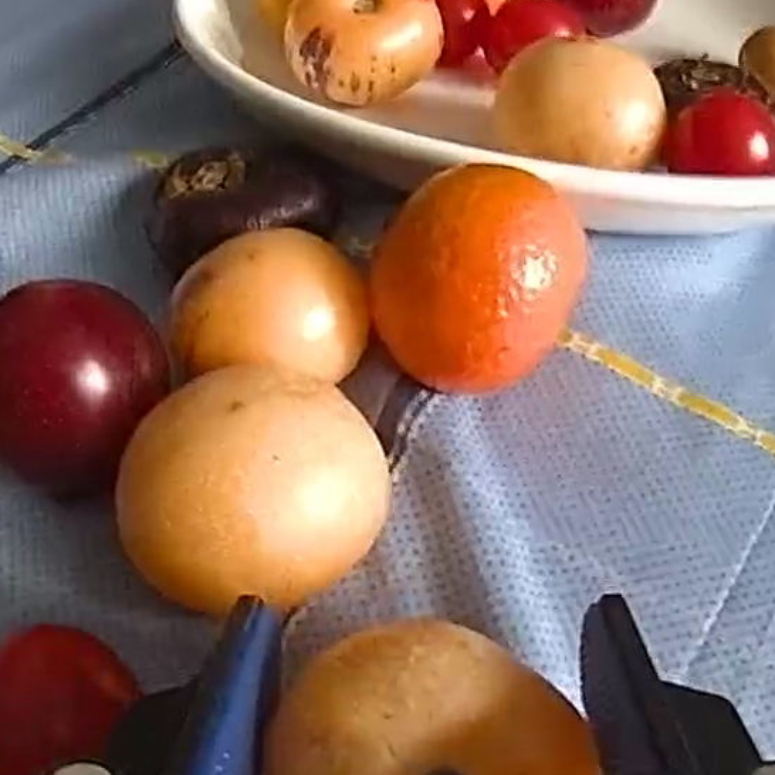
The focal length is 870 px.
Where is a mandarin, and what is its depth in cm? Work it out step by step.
Location: (480, 277)
Endpoints: (404, 372), (550, 185)
Size in the image = √((550 - 404)² + (372 - 185)²) = 237 px
True size ≈ 4.6 cm
Distance = focal length × true size / size in the image = 870 × 4.6 / 237 = 16.9 cm
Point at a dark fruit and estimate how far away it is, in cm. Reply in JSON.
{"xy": [243, 206], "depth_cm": 19.7}
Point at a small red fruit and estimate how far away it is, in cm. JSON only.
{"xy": [37, 731], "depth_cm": 10.8}
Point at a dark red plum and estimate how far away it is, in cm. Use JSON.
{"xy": [68, 383], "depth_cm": 14.5}
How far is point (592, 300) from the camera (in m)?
0.206
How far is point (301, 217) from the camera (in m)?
0.199
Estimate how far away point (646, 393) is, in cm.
18.7
